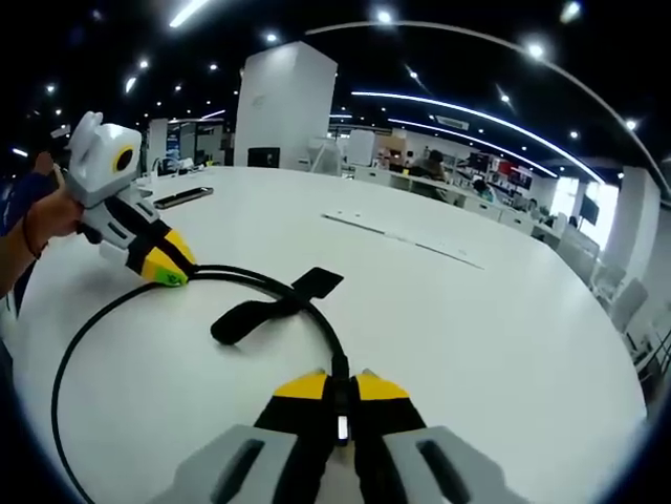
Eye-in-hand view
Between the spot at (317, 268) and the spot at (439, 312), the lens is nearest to the spot at (439, 312).
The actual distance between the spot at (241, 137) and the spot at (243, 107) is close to 47.4 cm.
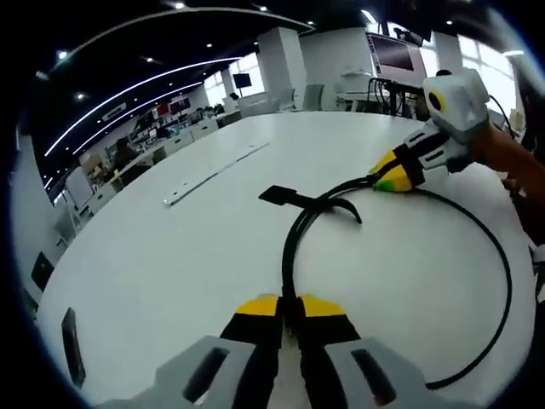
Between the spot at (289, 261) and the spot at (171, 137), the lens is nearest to the spot at (289, 261).
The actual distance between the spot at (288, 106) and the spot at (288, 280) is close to 346.3 cm.
